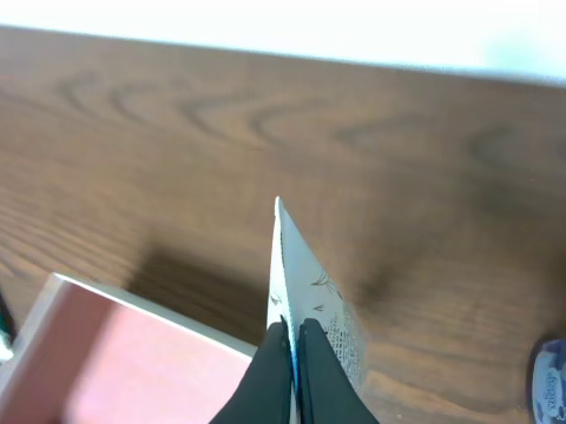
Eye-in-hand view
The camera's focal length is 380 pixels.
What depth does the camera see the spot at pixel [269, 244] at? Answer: Around 396 millimetres
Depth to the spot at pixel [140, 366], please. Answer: Around 377 millimetres
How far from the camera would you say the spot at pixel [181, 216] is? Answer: Around 427 millimetres
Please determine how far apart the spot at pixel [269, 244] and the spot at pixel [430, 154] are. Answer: Around 192 millimetres
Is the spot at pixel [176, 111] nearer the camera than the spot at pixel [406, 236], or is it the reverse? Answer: The spot at pixel [406, 236]
